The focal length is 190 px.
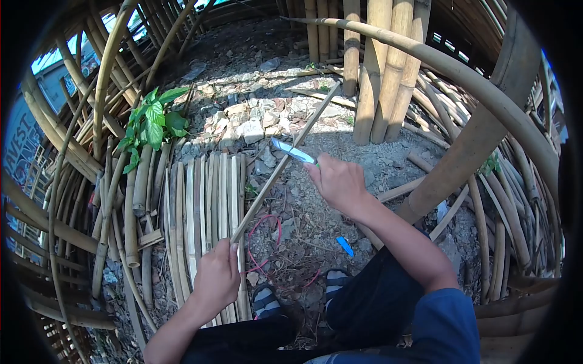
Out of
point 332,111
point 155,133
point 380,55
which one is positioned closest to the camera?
point 380,55

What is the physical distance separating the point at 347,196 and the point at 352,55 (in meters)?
1.008

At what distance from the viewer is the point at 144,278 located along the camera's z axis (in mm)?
640

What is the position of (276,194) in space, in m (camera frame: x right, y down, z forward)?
(-0.054, 0.036, 0.855)

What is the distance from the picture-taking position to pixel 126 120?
1155 mm

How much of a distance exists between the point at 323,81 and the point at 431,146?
2.843ft

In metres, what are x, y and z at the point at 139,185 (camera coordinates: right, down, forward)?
(-0.764, -0.007, 0.735)

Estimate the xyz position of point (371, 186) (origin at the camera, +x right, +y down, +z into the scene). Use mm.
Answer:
(380, 1, 796)

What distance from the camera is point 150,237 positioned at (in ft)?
2.210

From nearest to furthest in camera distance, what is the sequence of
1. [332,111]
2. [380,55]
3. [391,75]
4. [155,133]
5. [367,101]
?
[380,55], [391,75], [367,101], [155,133], [332,111]

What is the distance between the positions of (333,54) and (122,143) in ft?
5.635

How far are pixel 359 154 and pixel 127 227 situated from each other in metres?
1.205

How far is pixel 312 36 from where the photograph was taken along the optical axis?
1.136m

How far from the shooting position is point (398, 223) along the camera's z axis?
0.902 ft

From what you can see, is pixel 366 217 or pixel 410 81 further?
pixel 410 81

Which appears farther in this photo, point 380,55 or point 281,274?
point 281,274

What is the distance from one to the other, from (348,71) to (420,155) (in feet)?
2.196

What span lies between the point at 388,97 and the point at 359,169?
55.0 cm

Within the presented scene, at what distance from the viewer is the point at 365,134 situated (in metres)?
0.836

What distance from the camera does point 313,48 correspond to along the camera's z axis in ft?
4.056

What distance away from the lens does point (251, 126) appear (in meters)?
1.034

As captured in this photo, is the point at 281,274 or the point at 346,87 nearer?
the point at 281,274

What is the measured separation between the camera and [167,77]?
5.045ft
